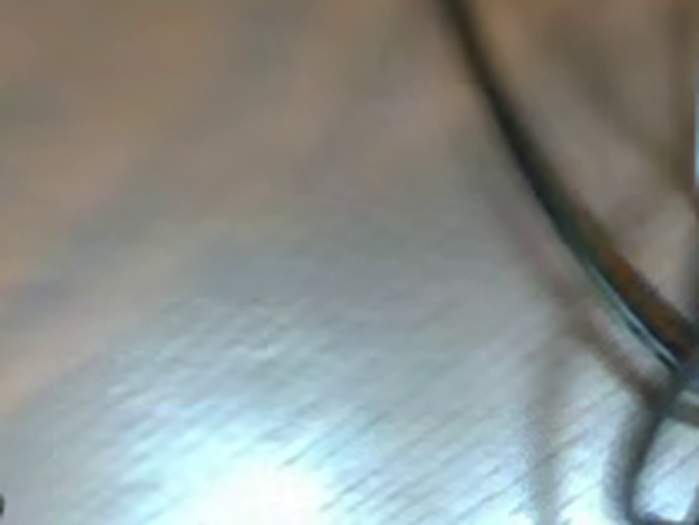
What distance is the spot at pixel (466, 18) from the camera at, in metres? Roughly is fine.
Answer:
0.20m
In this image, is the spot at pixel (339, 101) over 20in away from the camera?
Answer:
no
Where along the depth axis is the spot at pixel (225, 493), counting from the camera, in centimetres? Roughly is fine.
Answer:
22cm
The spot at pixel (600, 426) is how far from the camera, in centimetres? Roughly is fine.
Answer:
22cm
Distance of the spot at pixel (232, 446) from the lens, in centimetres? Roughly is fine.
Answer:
22cm
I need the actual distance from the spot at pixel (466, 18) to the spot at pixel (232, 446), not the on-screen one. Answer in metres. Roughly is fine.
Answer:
0.09m
